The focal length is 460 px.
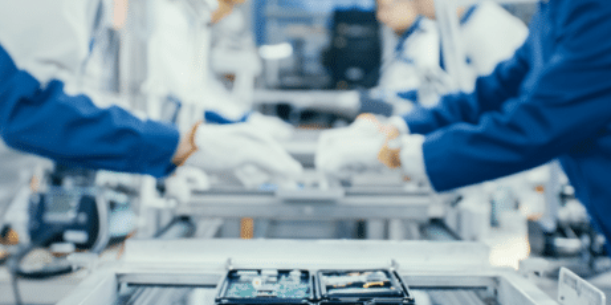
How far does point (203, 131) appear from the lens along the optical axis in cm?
110

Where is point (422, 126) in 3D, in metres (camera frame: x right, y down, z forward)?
(0.43, -0.10, 1.74)

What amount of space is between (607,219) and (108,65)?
2353mm

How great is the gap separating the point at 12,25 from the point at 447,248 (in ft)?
3.07

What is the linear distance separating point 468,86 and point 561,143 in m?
1.21

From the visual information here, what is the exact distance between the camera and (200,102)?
2194 millimetres

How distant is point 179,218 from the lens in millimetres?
1588

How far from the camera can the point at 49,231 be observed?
6.14 feet

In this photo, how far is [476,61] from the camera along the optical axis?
9.00 ft

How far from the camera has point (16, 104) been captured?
2.67 ft

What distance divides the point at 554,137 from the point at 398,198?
2.11 feet

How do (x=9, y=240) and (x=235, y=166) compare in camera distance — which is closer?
(x=235, y=166)

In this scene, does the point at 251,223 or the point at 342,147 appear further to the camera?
the point at 251,223

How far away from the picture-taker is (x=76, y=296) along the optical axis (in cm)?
69

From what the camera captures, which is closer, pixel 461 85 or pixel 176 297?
pixel 176 297

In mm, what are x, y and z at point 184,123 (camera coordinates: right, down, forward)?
(-515, -121, 1927)

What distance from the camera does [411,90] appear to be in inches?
136

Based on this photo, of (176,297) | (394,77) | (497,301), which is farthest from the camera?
(394,77)

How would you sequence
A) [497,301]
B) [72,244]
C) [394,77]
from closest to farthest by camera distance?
[497,301] → [72,244] → [394,77]

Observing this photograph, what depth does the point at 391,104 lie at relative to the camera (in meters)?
3.64

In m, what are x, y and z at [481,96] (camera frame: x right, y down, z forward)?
(0.63, -0.20, 1.69)

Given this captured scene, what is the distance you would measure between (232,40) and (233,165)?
3.44 metres

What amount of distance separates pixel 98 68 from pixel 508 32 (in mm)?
2234
